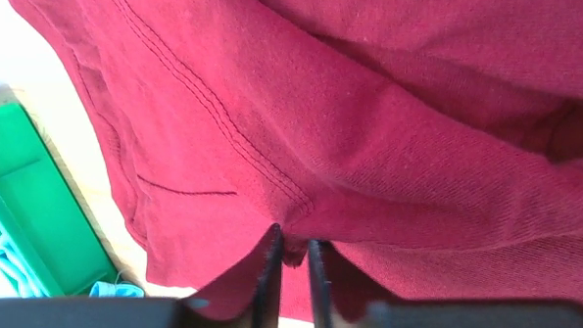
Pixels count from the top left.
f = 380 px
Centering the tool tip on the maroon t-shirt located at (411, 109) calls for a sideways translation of 3 centimeters to the right.
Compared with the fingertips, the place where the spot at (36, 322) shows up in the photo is lower.
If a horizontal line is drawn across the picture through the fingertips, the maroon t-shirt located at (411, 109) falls above it.
